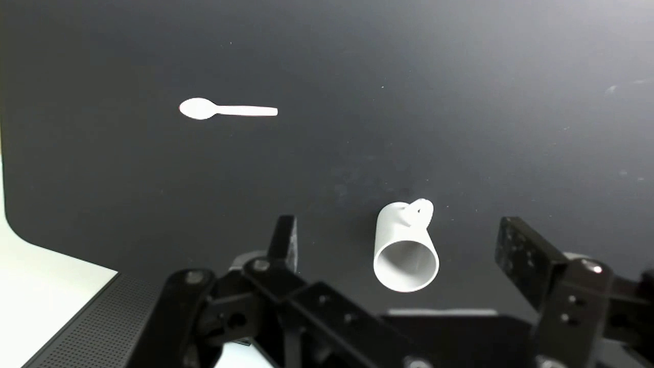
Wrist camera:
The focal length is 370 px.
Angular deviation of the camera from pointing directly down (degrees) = 23 deg
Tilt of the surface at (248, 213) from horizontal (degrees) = 0 deg
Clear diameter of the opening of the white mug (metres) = 0.076 m
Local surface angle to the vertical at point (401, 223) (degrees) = 4 deg
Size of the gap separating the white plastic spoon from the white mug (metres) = 0.218 m
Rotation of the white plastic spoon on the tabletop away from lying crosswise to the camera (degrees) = 1 deg
